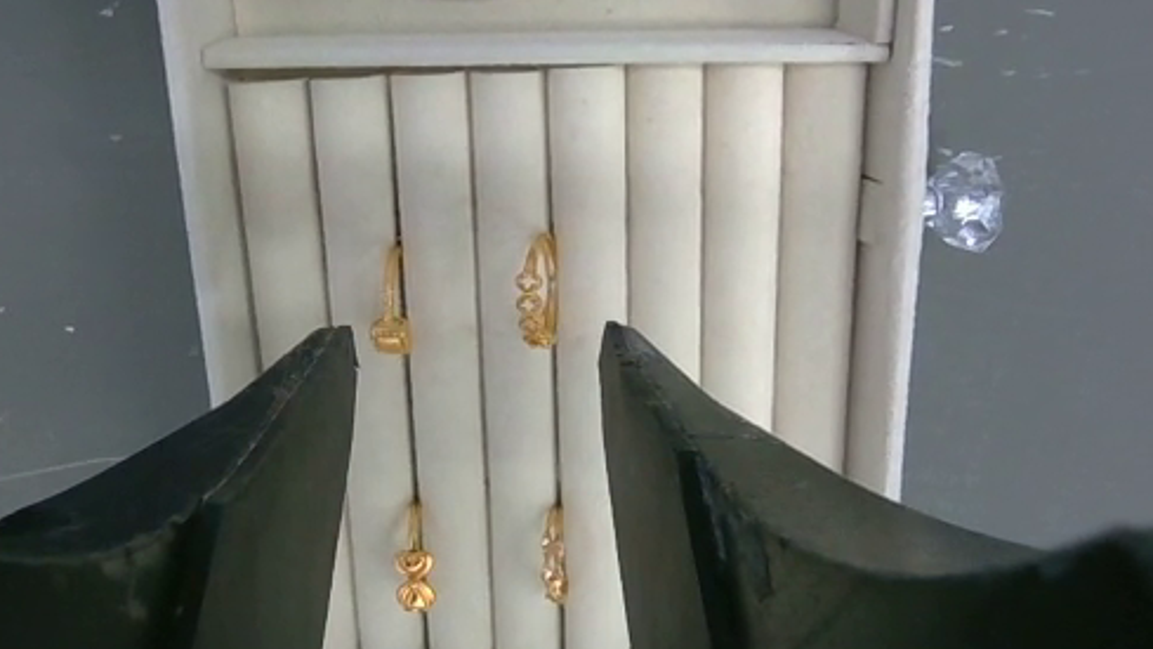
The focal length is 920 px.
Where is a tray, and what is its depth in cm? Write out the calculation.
Location: (739, 232)
Endpoints: (187, 205), (920, 205)
Span in the image = 920 - 187 = 733 px
Real span ≈ 13.4 cm
Depth = focal length · real span / span in the image = 920 · 13.4 / 733 = 16.8 cm
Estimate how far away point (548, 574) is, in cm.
20.0
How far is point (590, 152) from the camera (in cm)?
17.7
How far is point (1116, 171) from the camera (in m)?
0.184
